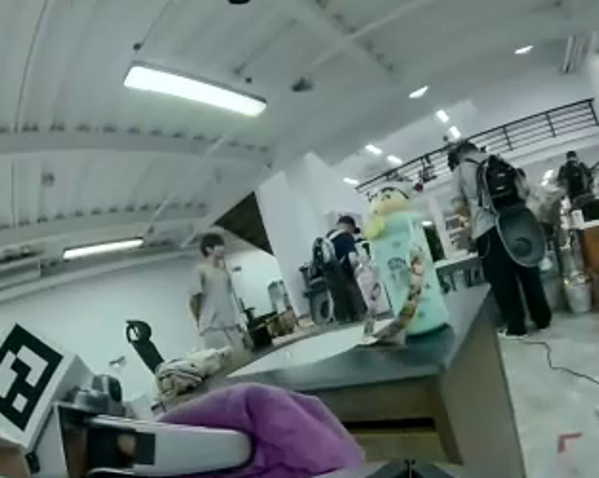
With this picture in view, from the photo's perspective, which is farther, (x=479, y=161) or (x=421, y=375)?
(x=479, y=161)

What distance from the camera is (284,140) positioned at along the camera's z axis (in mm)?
3990

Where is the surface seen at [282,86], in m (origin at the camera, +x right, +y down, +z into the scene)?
(-0.230, -1.483, 2.950)

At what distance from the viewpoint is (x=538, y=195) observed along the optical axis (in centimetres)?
225.4

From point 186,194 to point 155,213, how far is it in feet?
1.651

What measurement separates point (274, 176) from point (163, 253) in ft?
8.905

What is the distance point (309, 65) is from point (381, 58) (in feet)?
2.270

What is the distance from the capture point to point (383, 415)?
0.278m

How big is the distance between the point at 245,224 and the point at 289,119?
2259mm

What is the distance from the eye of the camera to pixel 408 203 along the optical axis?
37.7 centimetres

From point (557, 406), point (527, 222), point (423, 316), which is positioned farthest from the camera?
point (527, 222)

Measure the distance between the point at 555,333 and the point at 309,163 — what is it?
3481 millimetres

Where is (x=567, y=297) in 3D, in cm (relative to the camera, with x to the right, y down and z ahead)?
(227.8, 38.2, 176.5)

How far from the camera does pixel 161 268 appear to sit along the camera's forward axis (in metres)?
5.580

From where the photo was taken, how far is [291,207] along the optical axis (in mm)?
4149

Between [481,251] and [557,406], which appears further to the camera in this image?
[481,251]

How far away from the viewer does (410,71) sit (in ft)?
9.246

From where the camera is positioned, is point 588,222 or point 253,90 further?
point 253,90

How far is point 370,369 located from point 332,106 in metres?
3.580

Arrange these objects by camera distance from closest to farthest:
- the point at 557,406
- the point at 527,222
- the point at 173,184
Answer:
the point at 557,406
the point at 527,222
the point at 173,184

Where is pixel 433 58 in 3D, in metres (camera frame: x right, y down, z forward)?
(1.167, -1.906, 2.650)

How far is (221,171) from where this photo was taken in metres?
4.232

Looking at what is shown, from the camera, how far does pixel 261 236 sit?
5.424 m
